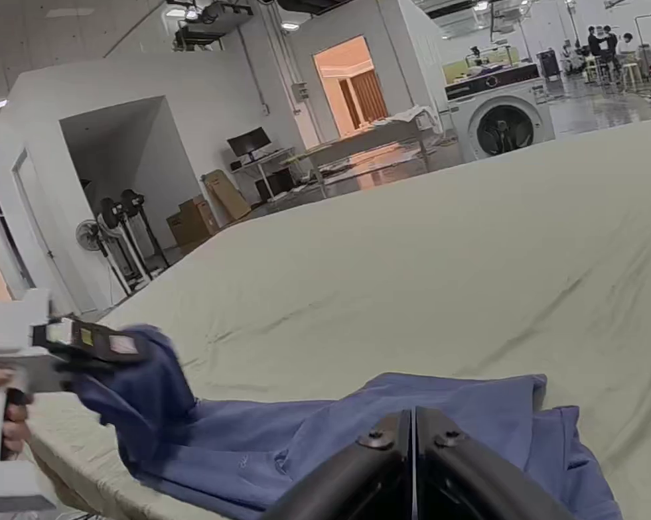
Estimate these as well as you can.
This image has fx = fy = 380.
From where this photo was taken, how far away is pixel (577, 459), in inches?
7.4 inches
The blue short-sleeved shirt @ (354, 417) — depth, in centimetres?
31.6 centimetres
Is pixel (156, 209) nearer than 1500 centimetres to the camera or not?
yes
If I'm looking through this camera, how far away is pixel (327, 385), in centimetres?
41.5 centimetres
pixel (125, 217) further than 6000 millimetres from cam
no
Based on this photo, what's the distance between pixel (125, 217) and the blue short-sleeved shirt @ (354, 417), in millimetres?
4556 millimetres
